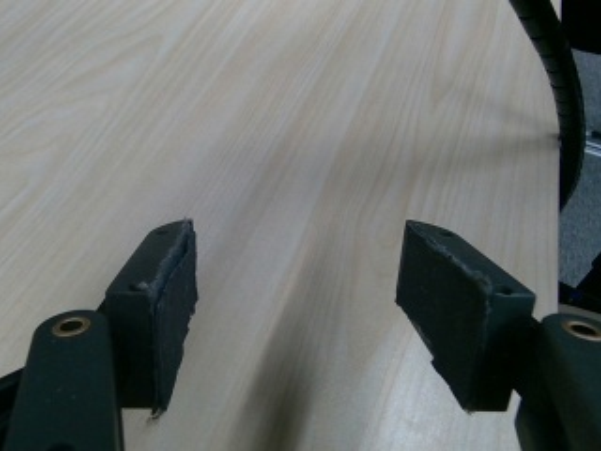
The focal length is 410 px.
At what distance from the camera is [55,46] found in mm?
226

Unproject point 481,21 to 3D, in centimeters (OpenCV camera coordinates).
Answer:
(12.2, -13.9, 28.8)

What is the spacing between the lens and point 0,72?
0.209 metres

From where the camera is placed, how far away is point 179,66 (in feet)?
0.745

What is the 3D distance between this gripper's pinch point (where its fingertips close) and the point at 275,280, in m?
0.052

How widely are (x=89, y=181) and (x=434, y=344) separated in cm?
15.9

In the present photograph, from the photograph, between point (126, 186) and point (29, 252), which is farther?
point (126, 186)

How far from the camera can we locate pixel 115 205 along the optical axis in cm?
17.2

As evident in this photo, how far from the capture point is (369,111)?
0.733 feet

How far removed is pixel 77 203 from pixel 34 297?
0.045 m

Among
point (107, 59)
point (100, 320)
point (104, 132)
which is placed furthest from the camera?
point (107, 59)

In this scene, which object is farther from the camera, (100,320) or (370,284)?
(370,284)

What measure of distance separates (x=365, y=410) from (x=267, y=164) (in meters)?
0.113

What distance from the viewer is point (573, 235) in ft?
3.378

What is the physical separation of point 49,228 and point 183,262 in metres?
0.110

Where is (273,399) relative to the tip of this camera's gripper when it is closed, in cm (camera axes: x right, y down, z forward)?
(-0.8, 5.2, 2.4)

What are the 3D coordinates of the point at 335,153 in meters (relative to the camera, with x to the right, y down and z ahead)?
(0.017, -0.036, 0.204)

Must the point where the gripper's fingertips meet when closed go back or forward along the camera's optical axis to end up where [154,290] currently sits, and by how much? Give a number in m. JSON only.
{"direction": "back", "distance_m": 0.044}

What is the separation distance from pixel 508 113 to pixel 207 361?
0.207 m

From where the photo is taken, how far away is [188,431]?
12.9cm

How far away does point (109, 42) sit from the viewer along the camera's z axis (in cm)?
23.3

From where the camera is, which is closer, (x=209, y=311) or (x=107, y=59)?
(x=209, y=311)

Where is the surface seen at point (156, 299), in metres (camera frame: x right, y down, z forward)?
(-0.025, 0.013, 0.070)

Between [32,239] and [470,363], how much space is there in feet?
0.537

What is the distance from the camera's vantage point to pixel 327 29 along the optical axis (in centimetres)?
26.3

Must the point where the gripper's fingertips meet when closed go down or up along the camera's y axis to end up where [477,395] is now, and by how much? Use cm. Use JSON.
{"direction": "down", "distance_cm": 2.4}

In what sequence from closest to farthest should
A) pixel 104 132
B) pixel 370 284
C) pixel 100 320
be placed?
pixel 100 320 → pixel 370 284 → pixel 104 132
